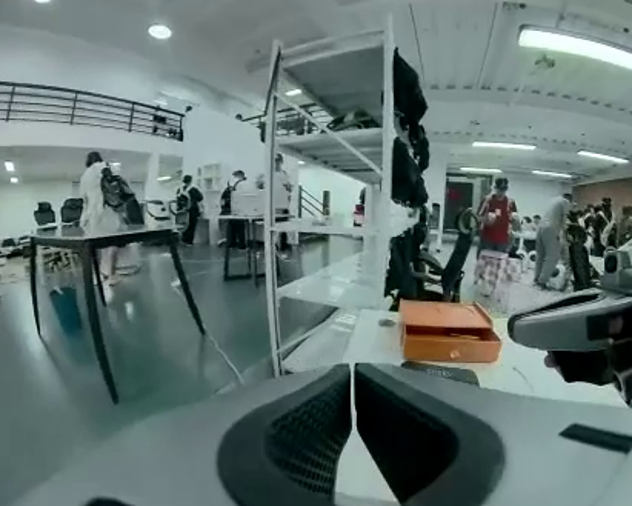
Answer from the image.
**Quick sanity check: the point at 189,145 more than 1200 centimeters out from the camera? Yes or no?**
no

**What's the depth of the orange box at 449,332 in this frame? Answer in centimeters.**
56.5 centimeters

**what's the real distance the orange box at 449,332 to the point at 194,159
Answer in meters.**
6.284 meters

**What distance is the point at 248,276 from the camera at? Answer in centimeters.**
281.7 centimeters

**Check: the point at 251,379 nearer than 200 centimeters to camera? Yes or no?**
yes

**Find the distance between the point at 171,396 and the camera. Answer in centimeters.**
92.6 centimeters

